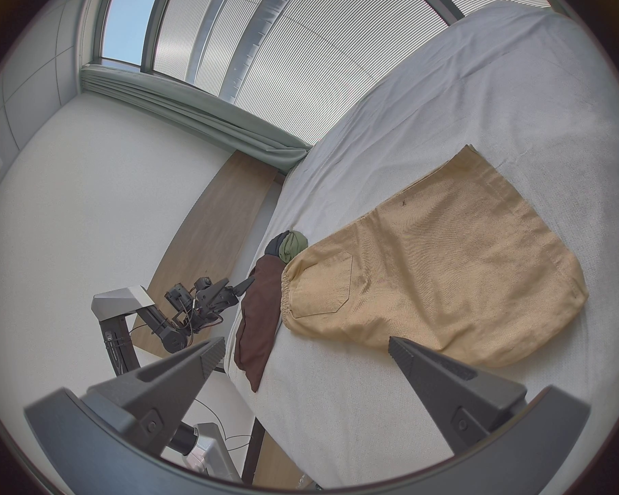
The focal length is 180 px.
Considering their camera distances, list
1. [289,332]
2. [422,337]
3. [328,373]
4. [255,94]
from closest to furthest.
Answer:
[422,337] → [328,373] → [289,332] → [255,94]

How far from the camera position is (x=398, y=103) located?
43.5 centimetres

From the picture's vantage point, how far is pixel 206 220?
97.7 centimetres

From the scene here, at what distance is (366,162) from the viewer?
443mm

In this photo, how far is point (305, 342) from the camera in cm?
33.5

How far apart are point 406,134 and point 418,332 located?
41.8 cm

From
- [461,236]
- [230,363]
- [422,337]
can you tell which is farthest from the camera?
[230,363]

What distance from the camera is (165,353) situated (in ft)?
2.029

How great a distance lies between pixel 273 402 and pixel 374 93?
122.4 centimetres

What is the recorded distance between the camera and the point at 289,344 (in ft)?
1.232

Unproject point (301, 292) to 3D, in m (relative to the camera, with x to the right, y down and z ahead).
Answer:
(-0.016, 0.090, 0.349)

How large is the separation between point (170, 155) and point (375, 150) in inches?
54.58

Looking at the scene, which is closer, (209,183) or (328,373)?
(328,373)

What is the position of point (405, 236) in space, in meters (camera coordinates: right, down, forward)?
(0.136, -0.015, 0.231)

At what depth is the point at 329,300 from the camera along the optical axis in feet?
0.935

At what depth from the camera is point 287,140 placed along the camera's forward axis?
1176 millimetres

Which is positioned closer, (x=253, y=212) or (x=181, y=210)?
(x=181, y=210)

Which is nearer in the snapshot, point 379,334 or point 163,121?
point 379,334

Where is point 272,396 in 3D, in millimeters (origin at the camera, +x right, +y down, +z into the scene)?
(-84, 345, 327)

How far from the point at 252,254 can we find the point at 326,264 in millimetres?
807

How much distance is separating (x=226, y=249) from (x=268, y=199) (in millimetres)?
509

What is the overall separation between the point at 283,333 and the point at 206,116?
4.728 ft

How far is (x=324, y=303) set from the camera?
0.948 feet
